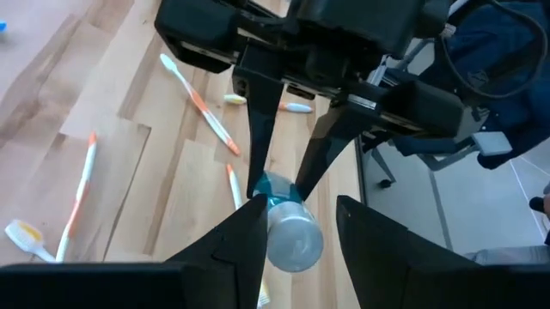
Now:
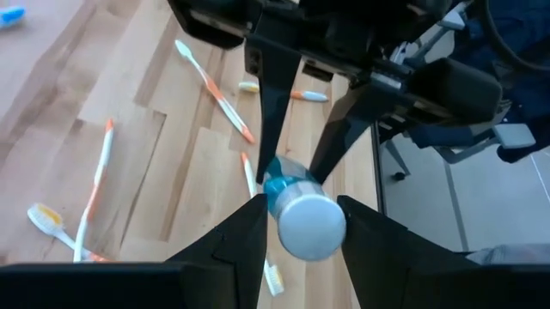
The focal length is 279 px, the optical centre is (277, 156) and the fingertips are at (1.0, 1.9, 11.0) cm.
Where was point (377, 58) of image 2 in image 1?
[354, 82]
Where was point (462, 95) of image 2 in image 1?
[429, 111]
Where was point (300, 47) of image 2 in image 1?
[283, 73]
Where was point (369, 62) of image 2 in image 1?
[345, 86]
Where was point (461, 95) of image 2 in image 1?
[428, 111]
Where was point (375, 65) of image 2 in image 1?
[352, 88]
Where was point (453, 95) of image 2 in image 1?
[422, 114]
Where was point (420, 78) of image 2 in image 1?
[393, 98]
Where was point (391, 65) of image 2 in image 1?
[367, 88]
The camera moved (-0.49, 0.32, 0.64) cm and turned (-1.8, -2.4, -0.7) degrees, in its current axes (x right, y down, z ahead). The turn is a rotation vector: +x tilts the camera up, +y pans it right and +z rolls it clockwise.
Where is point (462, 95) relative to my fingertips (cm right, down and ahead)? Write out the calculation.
Same point in image 1: (429, 111)
Lens distortion: small
With the camera's turn undone = (429, 111) rotated by (1.8, 2.4, 0.7) degrees = (446, 103)
Disparity in x = 446 - 462 = -16 px
Pixels from centre = 446 - 277 = 169 px
Depth = (focal length * move right - pixels from centre * move ahead) / disparity = (279 * (-0.49) - 169 * 0.64) / (-16) = (-136.71 - 108.16) / (-16) = -244.87 / (-16) = 15.3 cm
Right of the camera ~ 10.3 cm
Down from the camera ~ -3.4 cm
Offset = (right, down, depth) - fingertips = (10.3, -3.4, 15.3) - (1.0, 1.9, 11.0) = (9.3, -5.3, 4.3) cm
Between the fingers? no
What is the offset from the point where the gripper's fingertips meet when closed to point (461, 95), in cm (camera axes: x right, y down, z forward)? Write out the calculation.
Same point in image 1: (428, 111)
Lens distortion: small
With the camera's turn undone = (428, 111) rotated by (1.8, 2.4, 0.7) degrees = (445, 103)
Disparity in x = 445 - 461 = -16 px
Pixels from centre = 445 - 277 = 168 px
Depth = (focal length * move right - pixels from centre * move ahead) / disparity = (279 * (-0.49) - 168 * 0.64) / (-16) = (-136.71 - 107.52) / (-16) = -244.23 / (-16) = 15.3 cm
Right of the camera = (x - centre x) * depth / focal length = (461 - 277) * 15.3 / 279 = 10.1 cm
Down from the camera = (y - centre y) * depth / focal length = (95 - 156) * 15.3 / 279 = -3.3 cm
Offset = (right, down, depth) - fingertips = (10.1, -3.3, 15.3) - (1.0, 1.9, 11.0) = (9.1, -5.2, 4.3) cm
Between the fingers? no
